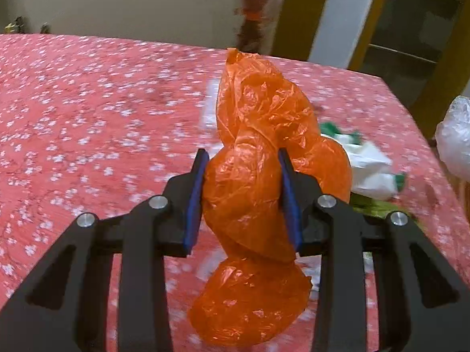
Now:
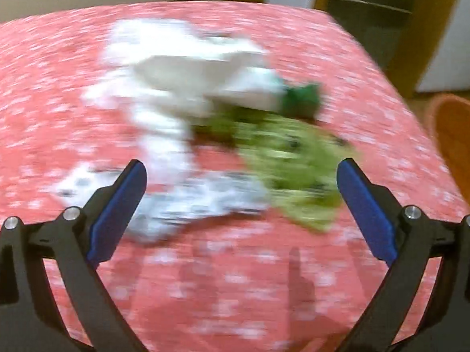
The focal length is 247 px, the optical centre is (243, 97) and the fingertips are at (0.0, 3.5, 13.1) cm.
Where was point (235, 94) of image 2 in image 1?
[364, 190]
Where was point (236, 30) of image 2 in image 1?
[319, 100]
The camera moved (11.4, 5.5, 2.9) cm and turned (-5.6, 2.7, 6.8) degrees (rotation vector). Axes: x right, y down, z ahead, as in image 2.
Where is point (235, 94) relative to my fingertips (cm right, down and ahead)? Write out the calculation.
Same point in image 1: (364, 190)
Lens distortion: too large to triangulate
Depth: about 17.5 cm
Right of the camera = (x - centre x) * depth / focal length = (235 - 243) * 17.5 / 247 = -0.6 cm
Down from the camera = (y - centre y) * depth / focal length = (94 - 97) * 17.5 / 247 = -0.2 cm
From the fingertips = (right, down, depth) - fingertips = (-0.6, -0.2, 17.5) - (0.0, 3.5, 13.1) = (-0.6, -3.7, 4.4) cm
Would closing now pinch that exact spot? no
